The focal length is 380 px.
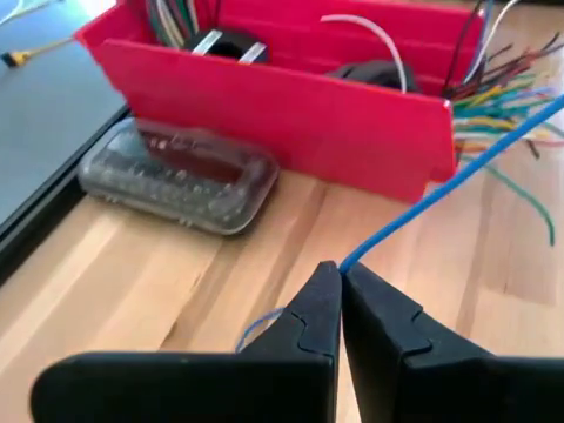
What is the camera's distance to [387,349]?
60 millimetres

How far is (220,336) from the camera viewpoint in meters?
0.235

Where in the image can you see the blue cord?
[485,156]

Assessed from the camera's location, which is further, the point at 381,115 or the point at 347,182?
the point at 347,182

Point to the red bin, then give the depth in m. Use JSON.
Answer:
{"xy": [269, 99], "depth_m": 0.247}

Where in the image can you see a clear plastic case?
(180, 180)

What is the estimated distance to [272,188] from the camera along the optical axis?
300mm

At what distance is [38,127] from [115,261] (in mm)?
1814

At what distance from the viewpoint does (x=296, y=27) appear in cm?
29.9

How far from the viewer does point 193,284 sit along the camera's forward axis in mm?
259

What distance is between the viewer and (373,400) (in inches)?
2.70

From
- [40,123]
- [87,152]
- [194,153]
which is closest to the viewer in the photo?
[194,153]

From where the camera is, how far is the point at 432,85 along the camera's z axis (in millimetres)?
272

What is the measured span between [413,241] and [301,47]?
0.177m

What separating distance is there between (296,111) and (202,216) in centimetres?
9.5

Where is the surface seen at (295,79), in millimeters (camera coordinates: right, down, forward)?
(8, -77, 222)

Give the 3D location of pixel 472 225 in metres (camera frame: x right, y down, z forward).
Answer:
(0.133, 0.009, 0.259)

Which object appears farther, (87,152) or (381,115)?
(87,152)

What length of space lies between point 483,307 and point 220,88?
22.0 centimetres

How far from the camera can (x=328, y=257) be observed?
258mm
